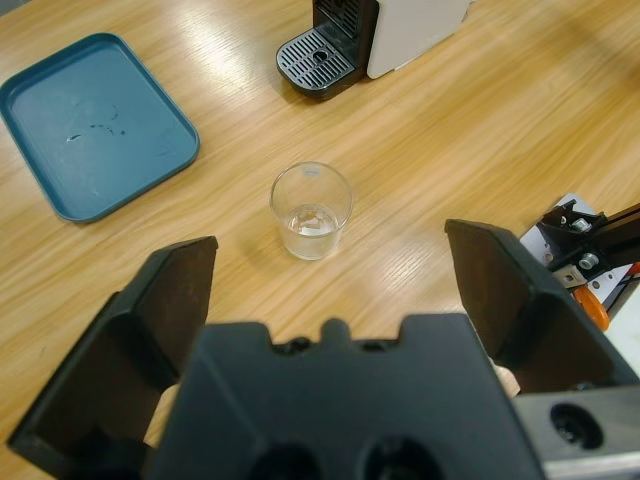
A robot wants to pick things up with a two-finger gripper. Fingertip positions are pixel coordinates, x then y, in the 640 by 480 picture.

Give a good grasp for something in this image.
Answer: [[266, 208], [357, 214]]

